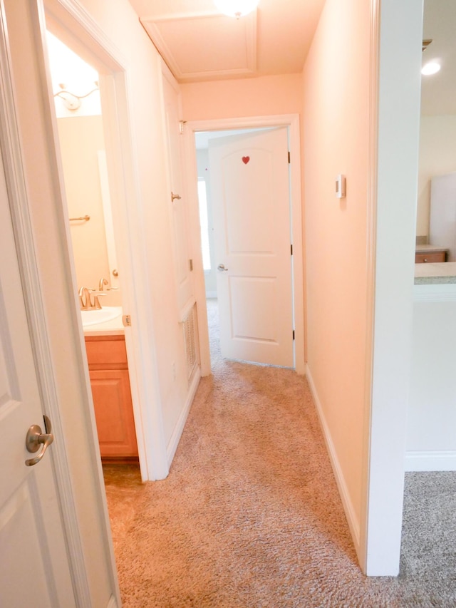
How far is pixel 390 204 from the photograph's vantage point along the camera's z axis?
1.20 metres

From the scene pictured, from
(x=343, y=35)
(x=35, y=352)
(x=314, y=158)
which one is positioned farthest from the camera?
(x=314, y=158)

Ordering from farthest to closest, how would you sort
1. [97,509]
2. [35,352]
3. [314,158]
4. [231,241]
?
1. [231,241]
2. [314,158]
3. [97,509]
4. [35,352]

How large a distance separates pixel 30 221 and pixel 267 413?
2.21 metres

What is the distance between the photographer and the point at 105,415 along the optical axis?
81.4 inches

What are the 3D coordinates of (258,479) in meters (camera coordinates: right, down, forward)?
(0.16, 0.94, 2.06)

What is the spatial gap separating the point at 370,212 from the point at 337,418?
3.86 ft

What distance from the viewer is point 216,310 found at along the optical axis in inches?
226

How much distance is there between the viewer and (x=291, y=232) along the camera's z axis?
3221 mm

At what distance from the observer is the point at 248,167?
3.32 m

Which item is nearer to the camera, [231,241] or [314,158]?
[314,158]

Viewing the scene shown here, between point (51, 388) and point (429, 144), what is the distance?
4.84m

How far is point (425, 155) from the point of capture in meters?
4.41

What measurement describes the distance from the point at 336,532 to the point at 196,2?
8.27ft

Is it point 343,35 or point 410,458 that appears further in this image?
point 410,458

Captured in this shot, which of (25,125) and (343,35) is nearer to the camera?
(25,125)

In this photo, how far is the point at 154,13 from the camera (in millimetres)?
1914

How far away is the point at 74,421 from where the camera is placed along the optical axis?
1147 millimetres

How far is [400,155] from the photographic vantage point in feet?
3.87

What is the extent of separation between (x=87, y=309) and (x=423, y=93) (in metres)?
3.66

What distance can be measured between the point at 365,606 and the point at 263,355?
2.34 m

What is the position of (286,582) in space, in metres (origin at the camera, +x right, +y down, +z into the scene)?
(0.22, 1.05, 1.45)

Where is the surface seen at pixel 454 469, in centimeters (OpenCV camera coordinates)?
(119, 87, 202)
